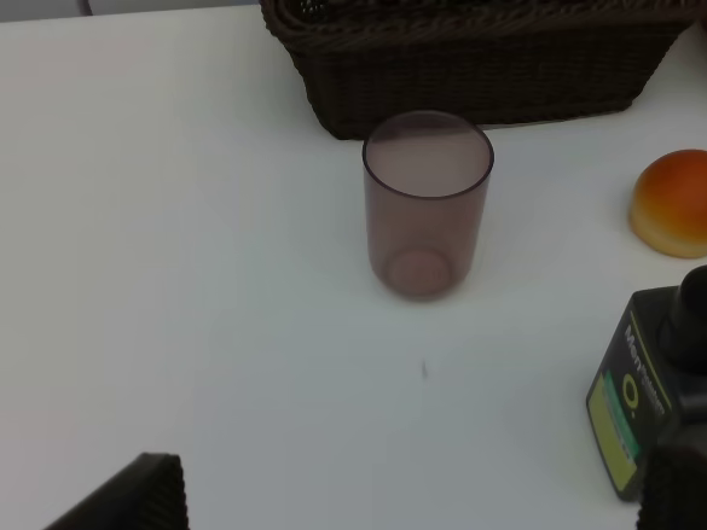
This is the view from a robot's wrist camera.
Euclidean distance, fingertips → the dark brown basket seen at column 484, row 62? Round it. Answer: roughly 16 inches
How close are the fingertips to the peach-like fruit, distance-wise? Round it. Answer: roughly 14 inches
